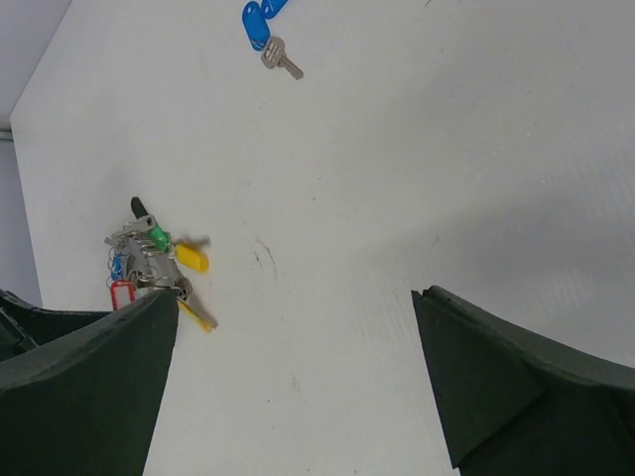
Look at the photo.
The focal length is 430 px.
Could you work out the distance between the spot at pixel column 50, row 109 and the spot at pixel column 316, row 368?
1) 0.432 m
2) 0.652 m
2) 0.652 m
Guess how far the blue key located at column 254, row 22 is from the lens.
1) 0.381 m
2) 0.626 m
1) 0.381 m
Depth of the spot at pixel column 276, row 263 from the viewer?
1) 0.199 m
2) 0.385 m
2) 0.385 m
Range to the spot at pixel column 50, row 109?
1) 0.701 m
2) 1.088 m
1) 0.701 m
So is the spot at pixel column 316, row 368 further from the camera than 0.2 m, would you say?
1) Yes
2) No
1) Yes
How far does the spot at pixel column 183, row 254 lie from the point of view of this shot?
1) 0.460 m
2) 0.865 m
1) 0.460 m
